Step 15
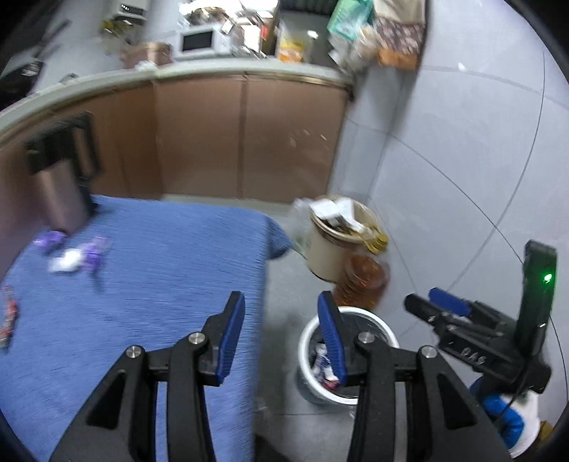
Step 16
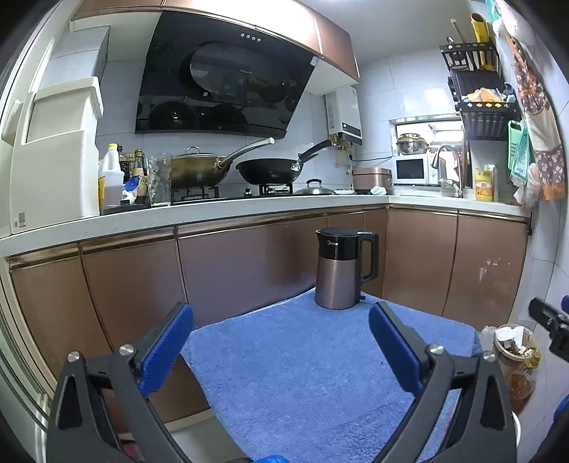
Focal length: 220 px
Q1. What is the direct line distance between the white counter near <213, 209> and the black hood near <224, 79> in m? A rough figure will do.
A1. 0.64 m

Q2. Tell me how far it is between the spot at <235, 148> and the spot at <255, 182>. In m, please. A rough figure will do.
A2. 0.33 m

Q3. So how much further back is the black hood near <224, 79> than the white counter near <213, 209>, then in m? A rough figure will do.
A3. 0.19 m

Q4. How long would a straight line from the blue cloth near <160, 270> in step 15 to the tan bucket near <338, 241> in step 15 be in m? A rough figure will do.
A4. 0.58 m

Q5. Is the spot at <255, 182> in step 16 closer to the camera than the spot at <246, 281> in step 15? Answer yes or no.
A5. no

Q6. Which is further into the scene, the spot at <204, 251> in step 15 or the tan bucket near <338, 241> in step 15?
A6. the tan bucket near <338, 241> in step 15

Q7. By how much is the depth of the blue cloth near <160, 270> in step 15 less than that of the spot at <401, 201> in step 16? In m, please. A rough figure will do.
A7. 0.83 m

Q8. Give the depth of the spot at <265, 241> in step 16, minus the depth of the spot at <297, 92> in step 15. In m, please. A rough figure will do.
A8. -0.11 m

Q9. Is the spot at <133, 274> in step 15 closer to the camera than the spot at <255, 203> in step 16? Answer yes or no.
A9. yes

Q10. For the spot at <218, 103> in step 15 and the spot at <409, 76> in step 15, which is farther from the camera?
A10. the spot at <218, 103> in step 15

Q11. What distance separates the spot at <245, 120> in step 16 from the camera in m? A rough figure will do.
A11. 1.07 m

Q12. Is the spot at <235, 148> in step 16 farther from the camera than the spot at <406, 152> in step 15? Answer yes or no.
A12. yes

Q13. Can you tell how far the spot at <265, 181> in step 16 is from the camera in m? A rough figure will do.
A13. 0.97 m

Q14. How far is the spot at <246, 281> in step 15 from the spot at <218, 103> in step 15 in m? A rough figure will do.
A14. 0.86 m

